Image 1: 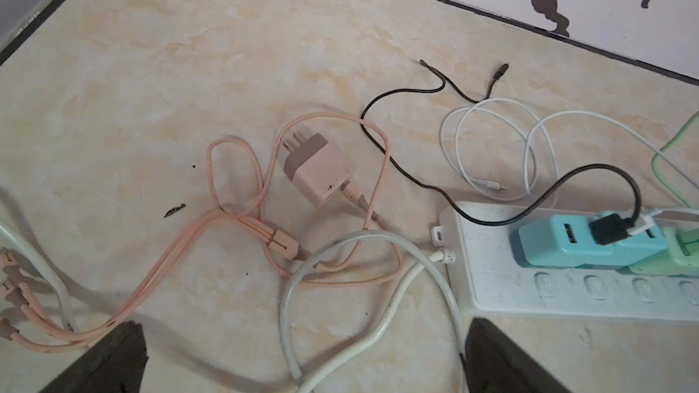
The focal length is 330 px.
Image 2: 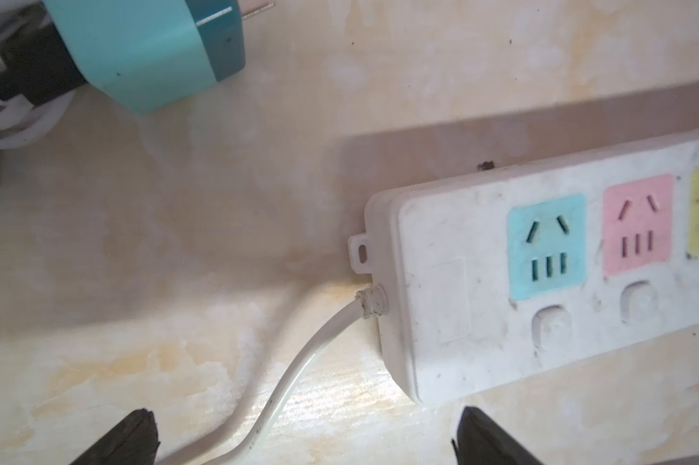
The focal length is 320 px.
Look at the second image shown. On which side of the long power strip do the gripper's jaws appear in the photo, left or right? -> left
